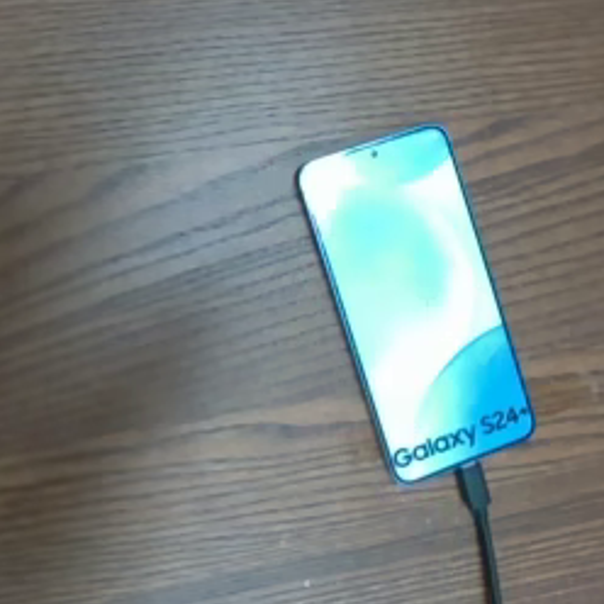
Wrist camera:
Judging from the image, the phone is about 15.6 cm long.
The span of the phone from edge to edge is 7.4 cm.
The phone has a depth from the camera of 36.9 cm.
